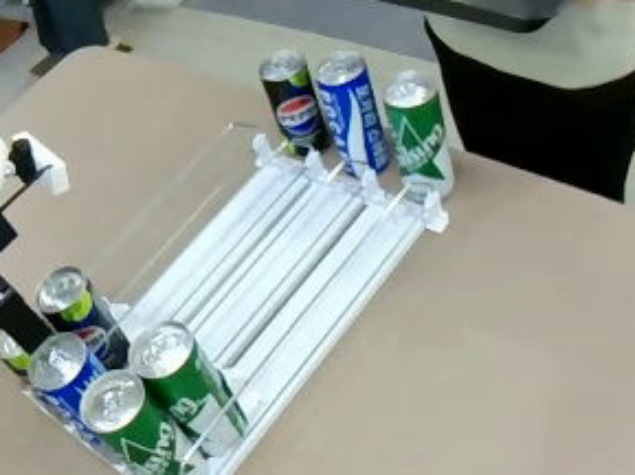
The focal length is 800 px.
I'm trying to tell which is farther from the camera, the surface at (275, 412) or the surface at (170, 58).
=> surface at (170, 58)
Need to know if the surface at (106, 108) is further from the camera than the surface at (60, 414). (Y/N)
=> Y
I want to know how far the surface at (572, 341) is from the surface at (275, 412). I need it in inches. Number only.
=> 10.3
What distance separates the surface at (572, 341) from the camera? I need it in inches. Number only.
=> 25.7
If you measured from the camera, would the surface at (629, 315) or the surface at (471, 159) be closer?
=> surface at (629, 315)
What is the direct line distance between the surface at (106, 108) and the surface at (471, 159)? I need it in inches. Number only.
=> 20.5
